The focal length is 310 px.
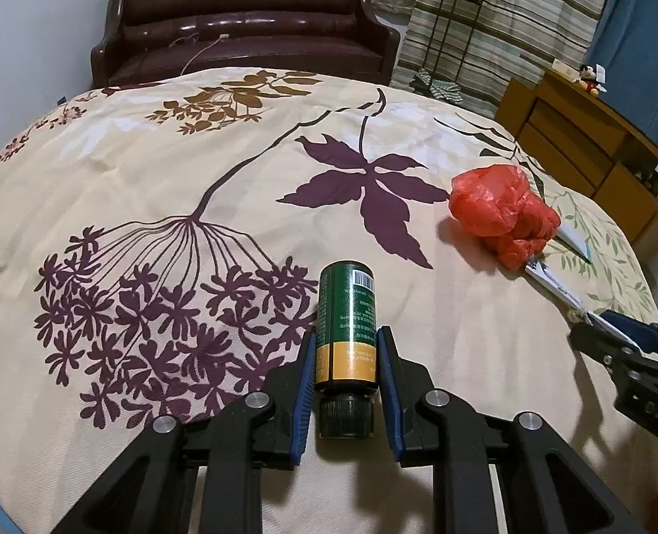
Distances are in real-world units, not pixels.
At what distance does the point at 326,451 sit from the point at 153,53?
2.095m

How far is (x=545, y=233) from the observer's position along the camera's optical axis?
16.9 cm

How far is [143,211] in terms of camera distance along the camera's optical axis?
16.5cm

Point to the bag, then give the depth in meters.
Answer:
(501, 208), 0.163 meters

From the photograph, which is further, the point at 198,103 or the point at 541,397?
the point at 198,103

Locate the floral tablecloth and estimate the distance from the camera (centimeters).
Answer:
(165,188), 18.1 centimeters

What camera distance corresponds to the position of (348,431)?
0.094 m

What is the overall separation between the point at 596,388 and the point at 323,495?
17.1cm

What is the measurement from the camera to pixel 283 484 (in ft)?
0.304

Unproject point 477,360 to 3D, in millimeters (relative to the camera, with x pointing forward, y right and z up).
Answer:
(135, 72, -46)

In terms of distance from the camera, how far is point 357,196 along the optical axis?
0.199m

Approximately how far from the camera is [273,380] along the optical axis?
0.298 ft

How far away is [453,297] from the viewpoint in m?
0.158

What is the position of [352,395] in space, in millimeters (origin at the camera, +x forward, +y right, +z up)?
(100, 8, -44)

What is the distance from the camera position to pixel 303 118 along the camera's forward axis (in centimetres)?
26.2

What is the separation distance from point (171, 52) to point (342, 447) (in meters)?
2.017

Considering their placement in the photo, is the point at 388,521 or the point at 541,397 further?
the point at 541,397

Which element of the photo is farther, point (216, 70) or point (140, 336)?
point (216, 70)

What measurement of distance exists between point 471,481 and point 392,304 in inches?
4.18
